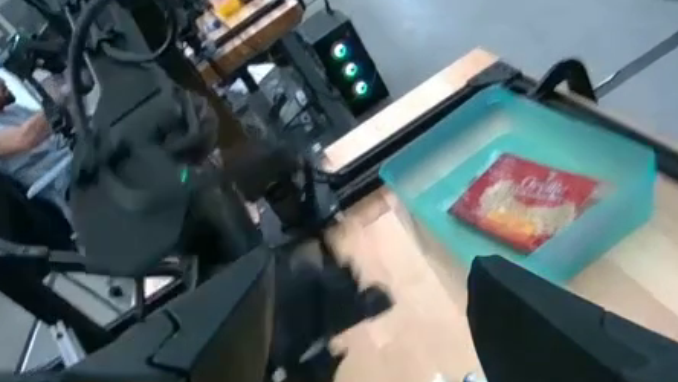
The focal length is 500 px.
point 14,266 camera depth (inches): 25
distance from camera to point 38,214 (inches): 85
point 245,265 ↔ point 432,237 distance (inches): 20
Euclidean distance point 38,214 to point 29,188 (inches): 5
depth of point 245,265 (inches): 4
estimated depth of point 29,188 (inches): 84
